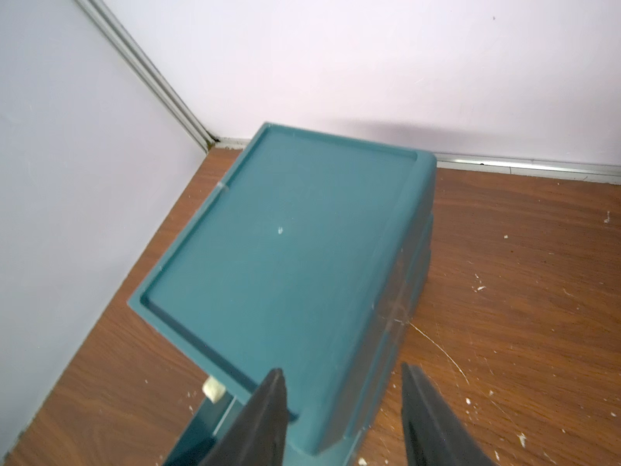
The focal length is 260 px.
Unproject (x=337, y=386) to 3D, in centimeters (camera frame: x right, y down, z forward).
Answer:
(1.7, 8.4, 15.1)

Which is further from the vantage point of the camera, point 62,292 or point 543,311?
point 62,292

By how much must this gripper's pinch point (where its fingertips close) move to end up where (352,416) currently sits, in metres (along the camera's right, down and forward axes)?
(0.020, 0.080, 0.104)

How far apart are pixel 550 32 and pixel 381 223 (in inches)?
11.66

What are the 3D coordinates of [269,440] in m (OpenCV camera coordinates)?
(-0.011, 0.056, 0.076)

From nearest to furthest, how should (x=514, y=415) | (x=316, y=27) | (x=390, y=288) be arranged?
1. (x=390, y=288)
2. (x=514, y=415)
3. (x=316, y=27)

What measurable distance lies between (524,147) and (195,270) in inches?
18.59

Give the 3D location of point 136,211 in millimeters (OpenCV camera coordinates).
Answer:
(-404, -46, 640)

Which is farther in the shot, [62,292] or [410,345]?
[62,292]

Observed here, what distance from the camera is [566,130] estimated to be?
33.1 centimetres

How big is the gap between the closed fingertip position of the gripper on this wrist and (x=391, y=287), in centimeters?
10.8

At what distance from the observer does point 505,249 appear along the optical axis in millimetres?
364

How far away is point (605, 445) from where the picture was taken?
9.41 inches

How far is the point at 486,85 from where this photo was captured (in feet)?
1.083

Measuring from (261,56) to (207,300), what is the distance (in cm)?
38.9

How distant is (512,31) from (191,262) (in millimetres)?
406

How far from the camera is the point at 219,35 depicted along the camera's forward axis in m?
0.434

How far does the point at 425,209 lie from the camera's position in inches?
8.38

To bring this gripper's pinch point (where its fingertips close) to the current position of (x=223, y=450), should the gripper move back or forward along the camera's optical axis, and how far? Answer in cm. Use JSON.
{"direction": "back", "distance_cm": 3.4}

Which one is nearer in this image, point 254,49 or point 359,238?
point 359,238

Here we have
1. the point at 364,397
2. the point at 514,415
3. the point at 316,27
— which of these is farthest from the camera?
the point at 316,27

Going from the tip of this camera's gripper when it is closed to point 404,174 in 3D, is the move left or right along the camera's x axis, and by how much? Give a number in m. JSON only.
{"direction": "right", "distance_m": 0.063}

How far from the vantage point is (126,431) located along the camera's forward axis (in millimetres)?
418

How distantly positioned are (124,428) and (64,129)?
0.495 metres

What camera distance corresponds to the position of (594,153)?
1.106 feet

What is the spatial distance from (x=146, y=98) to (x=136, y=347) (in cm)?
49.0

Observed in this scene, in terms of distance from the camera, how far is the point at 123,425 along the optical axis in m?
0.424
